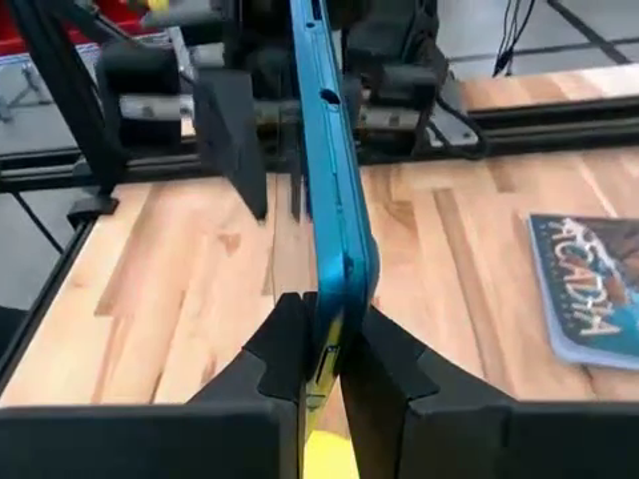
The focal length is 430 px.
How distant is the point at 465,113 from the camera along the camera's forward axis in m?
0.54

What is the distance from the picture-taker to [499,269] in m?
0.40

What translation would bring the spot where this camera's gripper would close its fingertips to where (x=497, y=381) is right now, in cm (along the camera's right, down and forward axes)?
(12.8, 8.5, 21.5)

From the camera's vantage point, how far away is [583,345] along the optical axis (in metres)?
0.33

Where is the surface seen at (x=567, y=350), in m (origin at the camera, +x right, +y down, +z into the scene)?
(0.181, 0.081, 0.329)

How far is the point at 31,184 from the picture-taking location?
0.56m

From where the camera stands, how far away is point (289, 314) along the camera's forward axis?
8.9 centimetres

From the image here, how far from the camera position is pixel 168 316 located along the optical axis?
0.39m

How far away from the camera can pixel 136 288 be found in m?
0.42

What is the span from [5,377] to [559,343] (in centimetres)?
45.5

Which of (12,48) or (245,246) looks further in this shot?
(12,48)

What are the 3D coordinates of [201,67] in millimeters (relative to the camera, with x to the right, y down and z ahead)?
(-62, -91, 223)

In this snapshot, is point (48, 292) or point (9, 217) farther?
point (9, 217)

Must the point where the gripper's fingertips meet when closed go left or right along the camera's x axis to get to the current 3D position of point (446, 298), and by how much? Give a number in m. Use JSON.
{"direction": "right", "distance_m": 0.107}

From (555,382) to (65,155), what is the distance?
62.3 centimetres

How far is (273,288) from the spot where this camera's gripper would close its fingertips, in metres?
0.30

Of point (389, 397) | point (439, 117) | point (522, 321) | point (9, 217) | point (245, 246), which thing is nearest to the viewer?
point (389, 397)

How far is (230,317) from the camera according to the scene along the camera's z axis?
15.09 inches

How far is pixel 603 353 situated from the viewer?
32.2 centimetres

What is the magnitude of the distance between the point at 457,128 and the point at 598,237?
19.7cm

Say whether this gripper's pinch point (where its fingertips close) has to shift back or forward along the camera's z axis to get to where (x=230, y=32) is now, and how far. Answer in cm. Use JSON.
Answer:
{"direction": "forward", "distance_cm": 10.9}

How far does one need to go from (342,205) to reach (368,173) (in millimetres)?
441

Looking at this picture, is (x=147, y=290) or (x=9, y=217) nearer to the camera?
(x=147, y=290)

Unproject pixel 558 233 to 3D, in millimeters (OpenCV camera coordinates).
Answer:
(217, -5, 410)

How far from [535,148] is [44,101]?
3175mm

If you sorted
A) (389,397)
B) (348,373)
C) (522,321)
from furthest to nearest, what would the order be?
1. (522,321)
2. (348,373)
3. (389,397)

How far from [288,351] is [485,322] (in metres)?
0.33
